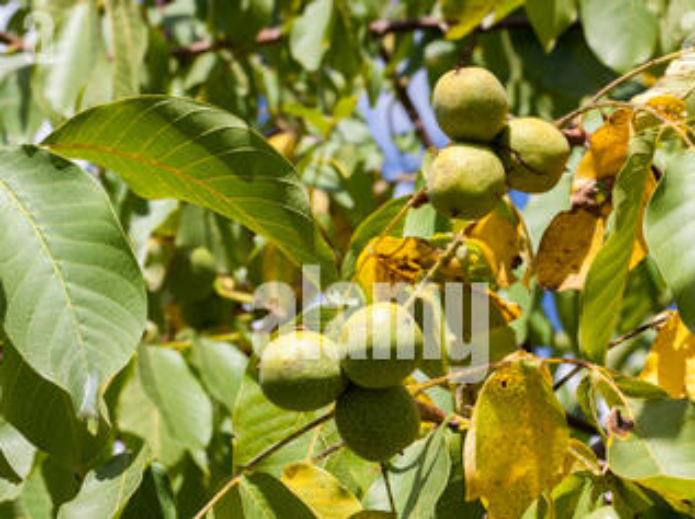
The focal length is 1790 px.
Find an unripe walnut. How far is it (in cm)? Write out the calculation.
Position in the image: (470, 104)
Edge pixels: (443, 75), (496, 134)
Size in the image = √((496 - 443)² + (134 - 75)²) = 79 px
Physical size ≈ 4.1 cm
Distance from the camera = focal length · physical size / size in the image = 1790 · 4.1 / 79 = 92.9 cm
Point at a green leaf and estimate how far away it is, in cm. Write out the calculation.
Position in the image: (200, 167)
Edge pixels: (82, 112), (332, 252)
Size in the image = √((332 - 82)² + (252 - 112)²) = 287 px
Physical size ≈ 14.0 cm
Distance from the camera = focal length · physical size / size in the image = 1790 · 14.0 / 287 = 87.3 cm
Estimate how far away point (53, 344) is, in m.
0.818
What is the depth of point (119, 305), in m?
0.826
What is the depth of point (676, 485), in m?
0.807
